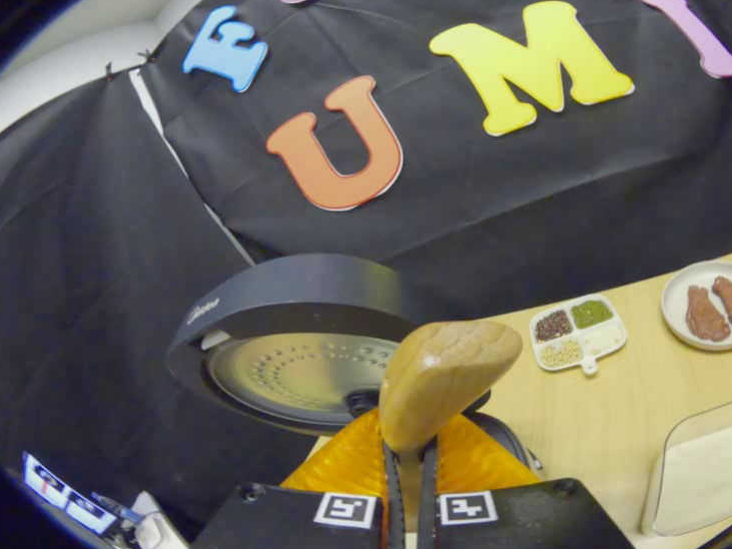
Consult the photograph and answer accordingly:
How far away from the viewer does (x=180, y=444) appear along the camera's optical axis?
0.891 metres

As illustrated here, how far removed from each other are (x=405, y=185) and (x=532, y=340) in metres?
0.443

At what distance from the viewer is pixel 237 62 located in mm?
580

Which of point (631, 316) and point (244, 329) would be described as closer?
point (244, 329)

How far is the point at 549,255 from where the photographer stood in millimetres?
618

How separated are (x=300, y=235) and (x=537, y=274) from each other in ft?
1.877

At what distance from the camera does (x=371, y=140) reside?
2.082ft

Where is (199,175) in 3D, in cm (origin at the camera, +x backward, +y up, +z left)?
(-71.0, 28.9, 43.8)

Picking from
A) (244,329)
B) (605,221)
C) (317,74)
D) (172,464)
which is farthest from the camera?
(172,464)

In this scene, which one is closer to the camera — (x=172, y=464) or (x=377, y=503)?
(x=377, y=503)

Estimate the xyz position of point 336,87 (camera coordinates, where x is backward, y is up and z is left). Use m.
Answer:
(-0.594, 0.468, 0.079)

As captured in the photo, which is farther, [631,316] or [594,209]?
[594,209]

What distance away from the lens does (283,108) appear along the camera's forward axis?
63.9 cm

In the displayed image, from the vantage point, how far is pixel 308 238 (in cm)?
76.9

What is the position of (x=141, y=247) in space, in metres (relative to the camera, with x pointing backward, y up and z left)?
(-0.731, 0.089, 0.635)

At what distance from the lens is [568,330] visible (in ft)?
1.552

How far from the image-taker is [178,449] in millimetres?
872

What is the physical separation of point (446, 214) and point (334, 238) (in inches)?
10.75

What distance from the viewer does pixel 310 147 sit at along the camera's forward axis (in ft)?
2.203

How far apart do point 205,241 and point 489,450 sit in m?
0.817

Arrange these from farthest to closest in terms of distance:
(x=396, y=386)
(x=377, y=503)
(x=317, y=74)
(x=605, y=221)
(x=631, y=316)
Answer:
(x=317, y=74) > (x=605, y=221) > (x=631, y=316) > (x=396, y=386) > (x=377, y=503)

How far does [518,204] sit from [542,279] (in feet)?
0.690

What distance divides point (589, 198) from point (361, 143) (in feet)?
1.661
